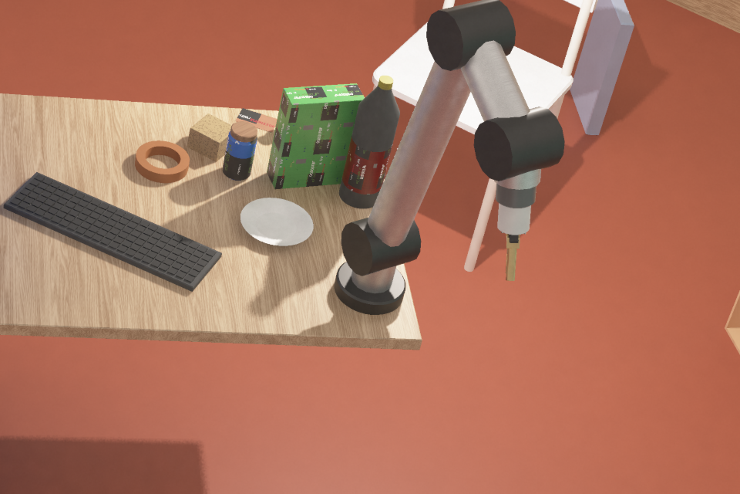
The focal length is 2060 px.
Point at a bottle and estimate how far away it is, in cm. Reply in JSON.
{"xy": [370, 146], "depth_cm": 429.0}
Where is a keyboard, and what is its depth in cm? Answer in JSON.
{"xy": [113, 231], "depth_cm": 416.5}
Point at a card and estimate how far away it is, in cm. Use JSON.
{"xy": [257, 120], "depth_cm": 456.6}
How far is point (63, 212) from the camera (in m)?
4.179
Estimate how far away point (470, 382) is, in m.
5.312
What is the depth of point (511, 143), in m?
3.574
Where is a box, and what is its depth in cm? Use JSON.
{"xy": [209, 137], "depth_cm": 440.0}
